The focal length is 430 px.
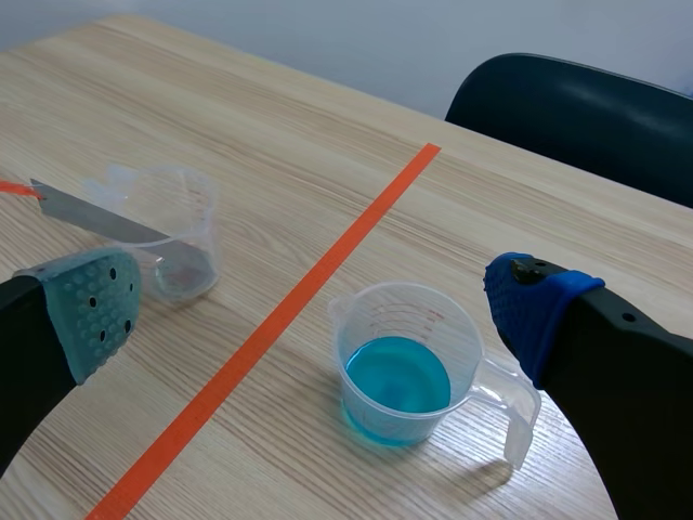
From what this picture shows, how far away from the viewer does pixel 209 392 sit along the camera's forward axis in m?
0.316

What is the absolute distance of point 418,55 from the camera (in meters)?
1.058

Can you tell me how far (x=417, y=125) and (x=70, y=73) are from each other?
1.687 feet

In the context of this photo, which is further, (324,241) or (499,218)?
(499,218)

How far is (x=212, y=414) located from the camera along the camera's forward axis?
1.003 ft

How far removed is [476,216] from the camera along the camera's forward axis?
0.460 meters

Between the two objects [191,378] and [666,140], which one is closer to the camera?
[191,378]

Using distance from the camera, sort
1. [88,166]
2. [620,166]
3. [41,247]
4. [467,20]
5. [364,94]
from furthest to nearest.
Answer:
[467,20], [364,94], [620,166], [88,166], [41,247]

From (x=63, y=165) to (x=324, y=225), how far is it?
31.6cm

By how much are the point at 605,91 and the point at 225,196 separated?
19.09 inches

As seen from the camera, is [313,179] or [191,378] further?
[313,179]

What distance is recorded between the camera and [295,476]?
0.926ft

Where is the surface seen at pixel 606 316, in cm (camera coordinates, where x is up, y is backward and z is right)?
(-1.1, -7.6, 4.6)

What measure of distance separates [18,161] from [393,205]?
1.417ft

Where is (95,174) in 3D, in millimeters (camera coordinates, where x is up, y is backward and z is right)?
(93, -473, -289)

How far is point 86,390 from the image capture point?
1.026 ft

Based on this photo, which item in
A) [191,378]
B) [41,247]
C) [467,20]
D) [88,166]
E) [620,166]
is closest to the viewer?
[191,378]

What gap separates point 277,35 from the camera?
897 millimetres

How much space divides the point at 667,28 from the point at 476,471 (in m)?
1.610

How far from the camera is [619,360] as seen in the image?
73mm

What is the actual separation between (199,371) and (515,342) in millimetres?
282

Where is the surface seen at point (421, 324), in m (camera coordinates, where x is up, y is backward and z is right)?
(-0.048, -0.304, 0.049)

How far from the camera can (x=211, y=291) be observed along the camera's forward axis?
37.6cm
